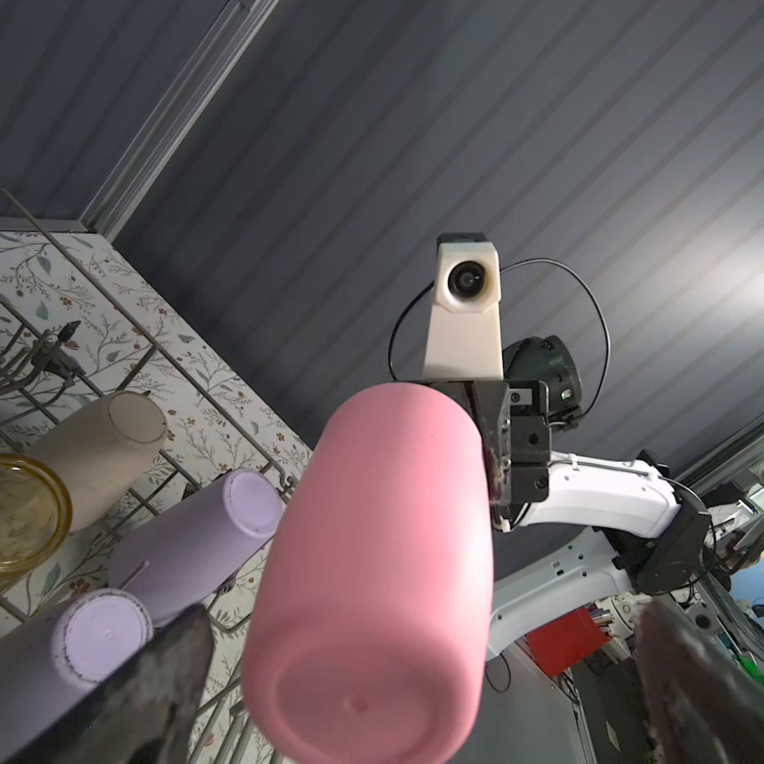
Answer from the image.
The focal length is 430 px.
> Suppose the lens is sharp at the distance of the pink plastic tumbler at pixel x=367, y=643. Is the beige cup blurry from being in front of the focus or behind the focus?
behind the focus
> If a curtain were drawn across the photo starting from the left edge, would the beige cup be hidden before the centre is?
yes
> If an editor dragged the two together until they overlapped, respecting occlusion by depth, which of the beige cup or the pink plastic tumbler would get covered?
the beige cup
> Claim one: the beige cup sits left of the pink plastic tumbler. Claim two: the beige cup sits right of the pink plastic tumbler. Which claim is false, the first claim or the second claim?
the second claim
